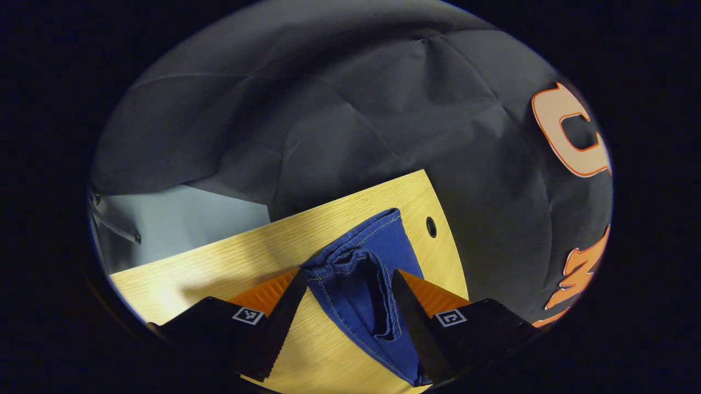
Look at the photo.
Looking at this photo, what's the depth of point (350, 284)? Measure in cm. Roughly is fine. 17 cm.
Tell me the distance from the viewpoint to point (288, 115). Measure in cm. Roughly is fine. Maybe 39 cm.
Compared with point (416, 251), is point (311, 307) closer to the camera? Yes
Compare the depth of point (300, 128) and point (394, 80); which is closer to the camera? The closer one is point (394, 80).
